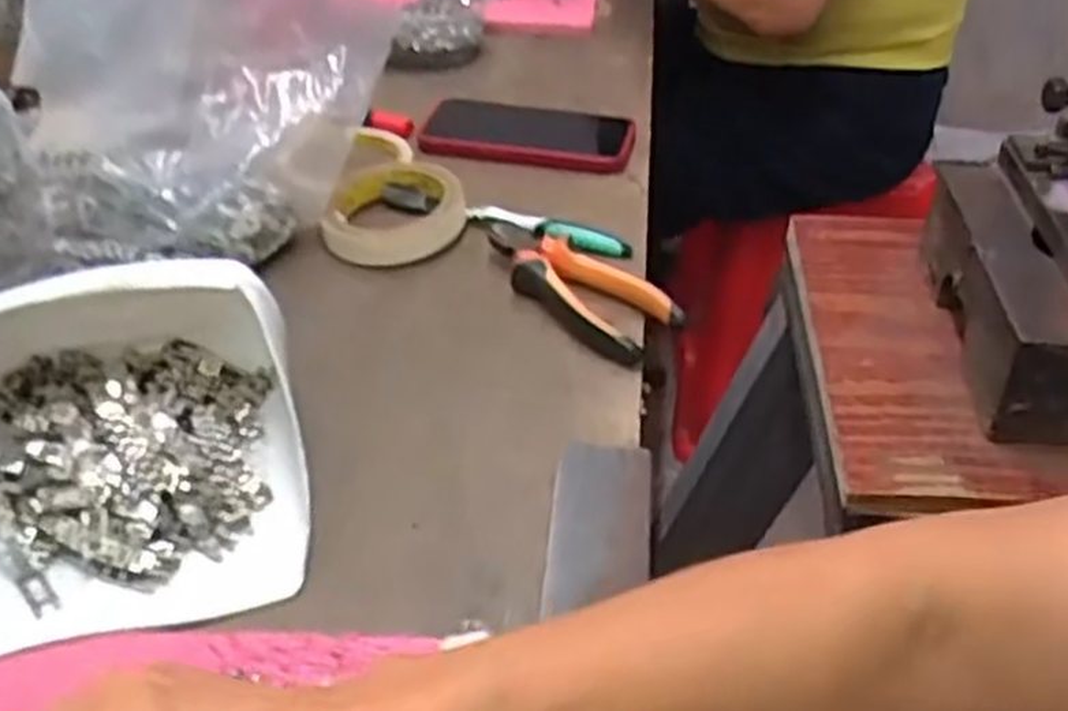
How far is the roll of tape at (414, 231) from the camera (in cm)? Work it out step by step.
Edge pixels: (320, 221), (467, 221)
True size across the line of sight ≈ 10.3 cm
Size in the image = 467 − 320 = 147 px
Focal length ≈ 1000 px
Distance from the camera = focal length × true size / size in the image = 1000 × 10.3 / 147 = 70.1 cm
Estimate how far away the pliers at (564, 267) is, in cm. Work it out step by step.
Edge pixels: (488, 227), (682, 325)
True size across the line of sight ≈ 14.0 cm
Size in the image = √((682 − 488)² + (325 − 227)²) = 217 px
Distance from the camera = focal length × true size / size in the image = 1000 × 14.0 / 217 = 64.5 cm
